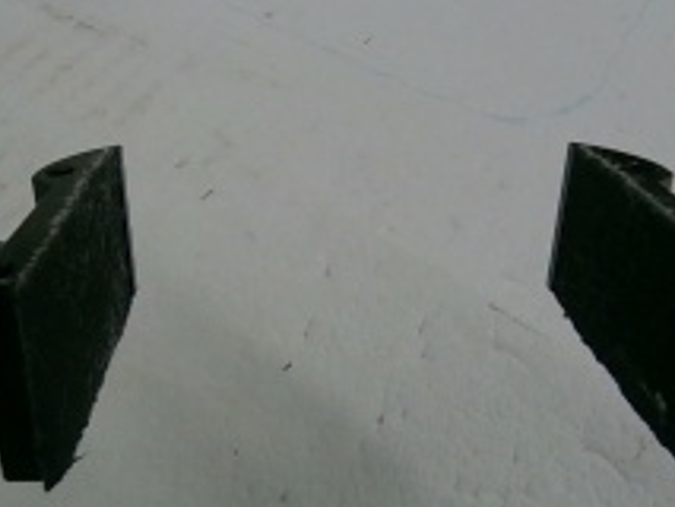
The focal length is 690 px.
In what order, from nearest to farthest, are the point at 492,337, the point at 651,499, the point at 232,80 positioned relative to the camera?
1. the point at 651,499
2. the point at 492,337
3. the point at 232,80

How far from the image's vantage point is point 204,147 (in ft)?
0.67

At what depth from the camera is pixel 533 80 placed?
0.758 ft

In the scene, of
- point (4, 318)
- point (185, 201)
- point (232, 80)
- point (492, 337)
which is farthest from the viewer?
point (232, 80)

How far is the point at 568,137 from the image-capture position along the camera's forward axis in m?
0.22

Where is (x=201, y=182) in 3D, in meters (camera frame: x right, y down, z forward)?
(-0.039, -0.021, 0.196)

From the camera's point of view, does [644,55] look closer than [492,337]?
No

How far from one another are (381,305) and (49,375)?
10.5 centimetres

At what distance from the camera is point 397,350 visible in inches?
6.60

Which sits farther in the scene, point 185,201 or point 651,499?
point 185,201

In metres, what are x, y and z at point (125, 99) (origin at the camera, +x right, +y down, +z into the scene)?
(-0.068, -0.049, 0.214)

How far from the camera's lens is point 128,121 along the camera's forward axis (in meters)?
0.21

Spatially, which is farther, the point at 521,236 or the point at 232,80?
the point at 232,80

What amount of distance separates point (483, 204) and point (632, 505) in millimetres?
84

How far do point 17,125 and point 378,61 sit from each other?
0.12 metres

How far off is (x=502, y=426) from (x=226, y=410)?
0.06 metres

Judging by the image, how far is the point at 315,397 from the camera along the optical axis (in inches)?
6.25

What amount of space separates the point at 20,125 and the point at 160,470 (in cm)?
12.0

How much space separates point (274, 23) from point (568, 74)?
103 millimetres

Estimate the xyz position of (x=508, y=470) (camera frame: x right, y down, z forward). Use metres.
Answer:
(0.036, 0.047, 0.152)

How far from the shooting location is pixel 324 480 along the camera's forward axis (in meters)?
0.15

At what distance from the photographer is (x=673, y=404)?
0.09 m

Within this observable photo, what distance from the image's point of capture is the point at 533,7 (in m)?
0.26
